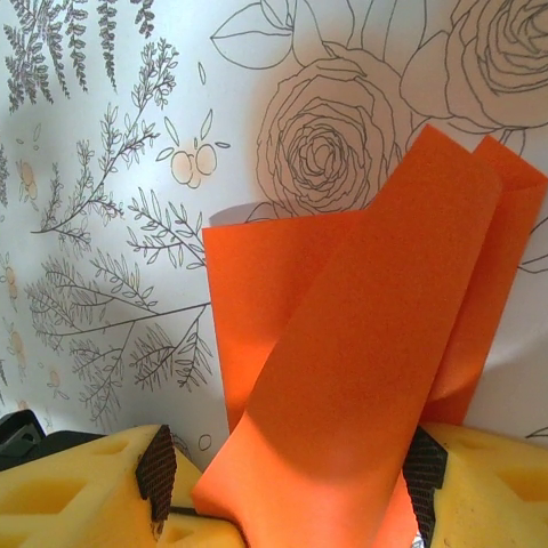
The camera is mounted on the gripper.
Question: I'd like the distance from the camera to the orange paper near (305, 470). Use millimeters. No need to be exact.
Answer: 88

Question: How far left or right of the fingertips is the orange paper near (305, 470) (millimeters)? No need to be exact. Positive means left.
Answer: -2

